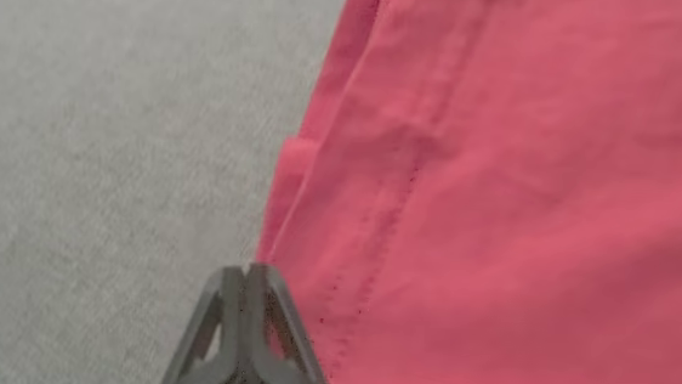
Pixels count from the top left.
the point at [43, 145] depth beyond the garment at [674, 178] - 0.097 meters
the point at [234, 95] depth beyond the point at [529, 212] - 0.102 meters
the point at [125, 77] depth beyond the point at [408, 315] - 0.127 meters
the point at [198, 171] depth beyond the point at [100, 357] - 0.041 meters
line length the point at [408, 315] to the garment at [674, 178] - 0.050 meters
